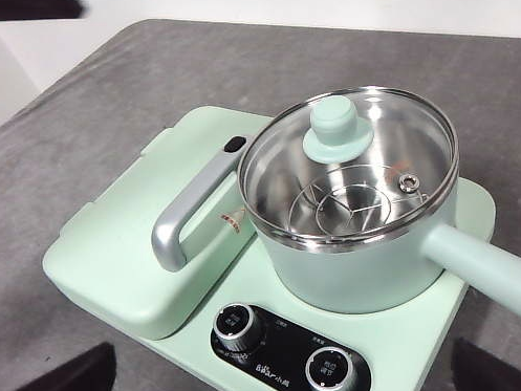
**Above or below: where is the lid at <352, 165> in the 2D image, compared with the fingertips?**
Above.

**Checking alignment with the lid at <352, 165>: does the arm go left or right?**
Right.

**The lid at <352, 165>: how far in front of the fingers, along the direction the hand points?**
8.5 inches.

